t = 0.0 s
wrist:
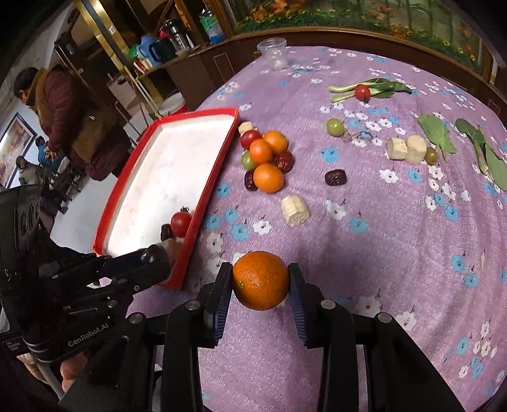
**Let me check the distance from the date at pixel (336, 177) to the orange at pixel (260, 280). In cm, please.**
~16.4cm

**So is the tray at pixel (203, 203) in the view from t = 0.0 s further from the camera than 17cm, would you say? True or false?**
true

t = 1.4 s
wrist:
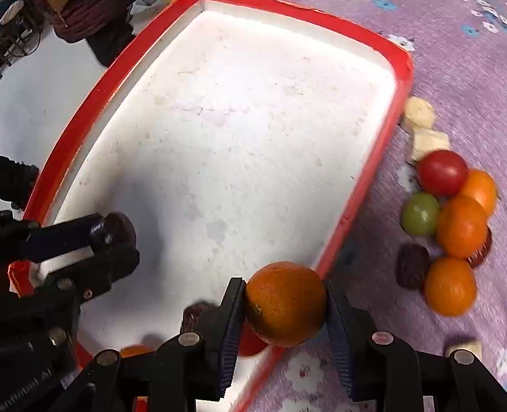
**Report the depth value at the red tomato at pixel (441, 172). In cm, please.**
~12.9cm

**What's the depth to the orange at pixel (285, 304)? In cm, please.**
~9.9cm

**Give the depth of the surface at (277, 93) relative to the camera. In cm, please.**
~19.0cm

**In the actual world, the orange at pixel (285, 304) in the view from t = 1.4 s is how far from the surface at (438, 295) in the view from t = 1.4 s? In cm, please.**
~9.2cm

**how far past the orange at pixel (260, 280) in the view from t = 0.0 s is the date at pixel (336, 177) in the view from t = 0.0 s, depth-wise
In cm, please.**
~11.1cm

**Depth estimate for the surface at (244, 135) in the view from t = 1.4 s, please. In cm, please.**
~18.5cm

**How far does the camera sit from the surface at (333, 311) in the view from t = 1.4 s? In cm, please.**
~9.4cm

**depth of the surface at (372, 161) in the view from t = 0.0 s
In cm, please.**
~22.3cm

